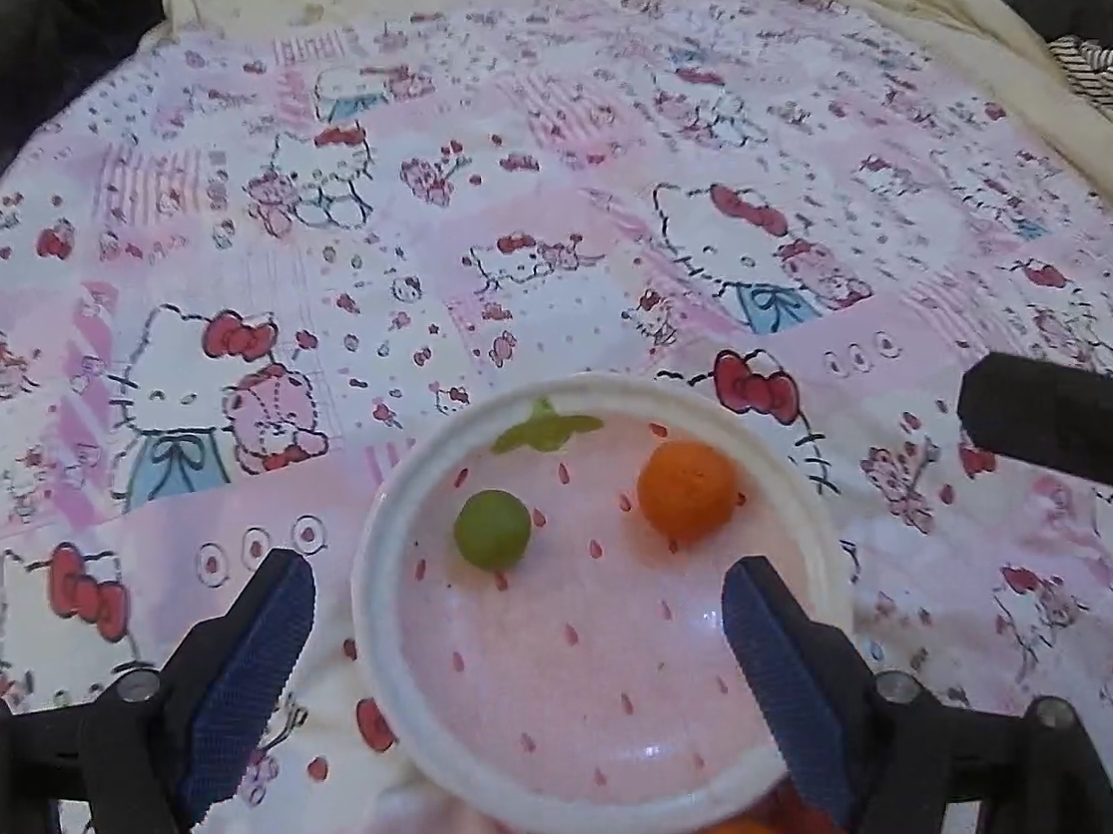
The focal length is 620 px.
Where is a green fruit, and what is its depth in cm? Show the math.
Position in the image: (492, 525)
Opposite edges: (475, 564), (510, 494)
Apparent size = sqrt((510 - 475)**2 + (564 - 494)**2) = 78 px
Actual size ~ 3.1 cm
Distance from the camera = focal length * actual size / apparent size = 620 * 3.1 / 78 = 24.6 cm
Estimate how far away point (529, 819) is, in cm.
16.7
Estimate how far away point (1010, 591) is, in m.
0.214
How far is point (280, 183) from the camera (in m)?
0.386
